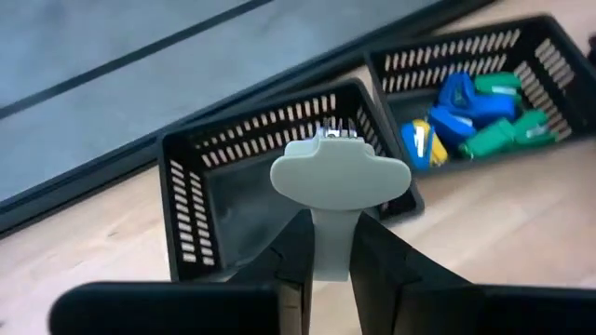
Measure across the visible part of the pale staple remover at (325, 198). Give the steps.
Real size ≈ 3.2 cm
Edge pixels: (272, 163), (358, 220)
Size in pixels = √((358 - 272)² + (220 - 163)²) = 103 px
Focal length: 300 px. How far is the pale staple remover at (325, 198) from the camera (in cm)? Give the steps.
Depth = focal length · real size / size in pixels = 300 · 3.2 / 103 = 9.3 cm
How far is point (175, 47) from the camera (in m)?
1.245
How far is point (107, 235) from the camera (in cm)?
23.9
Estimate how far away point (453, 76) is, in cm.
26.2
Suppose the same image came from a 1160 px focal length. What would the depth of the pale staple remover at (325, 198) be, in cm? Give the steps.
Depth = focal length · real size / size in pixels = 1160 · 3.2 / 103 = 36.0 cm
